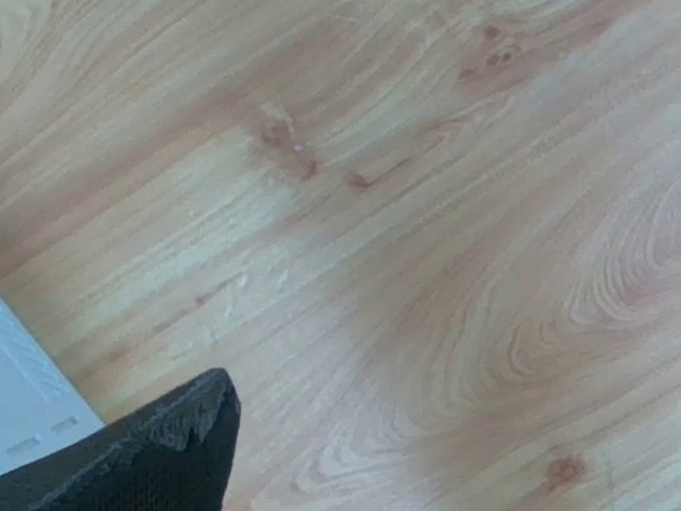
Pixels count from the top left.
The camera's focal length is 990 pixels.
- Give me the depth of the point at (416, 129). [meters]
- I'd estimate 0.390 m.
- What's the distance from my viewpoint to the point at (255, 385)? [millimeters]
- Maybe 399 mm.
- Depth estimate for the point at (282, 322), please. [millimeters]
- I'd estimate 397 mm.
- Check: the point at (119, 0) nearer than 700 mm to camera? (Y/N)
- Y
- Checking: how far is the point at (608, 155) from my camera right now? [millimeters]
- Around 383 mm.
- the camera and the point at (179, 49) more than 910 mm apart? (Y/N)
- N
